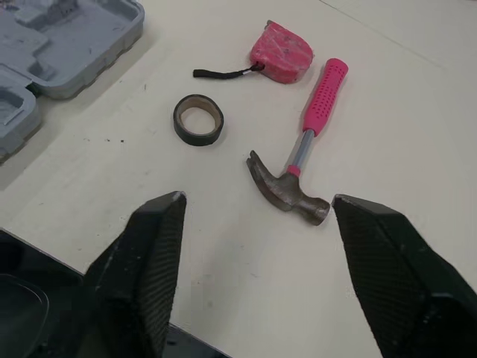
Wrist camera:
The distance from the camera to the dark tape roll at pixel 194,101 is 24 centimeters.
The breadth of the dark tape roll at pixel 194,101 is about 4 centimeters.
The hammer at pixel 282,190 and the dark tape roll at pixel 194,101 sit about 10 centimeters from each other.
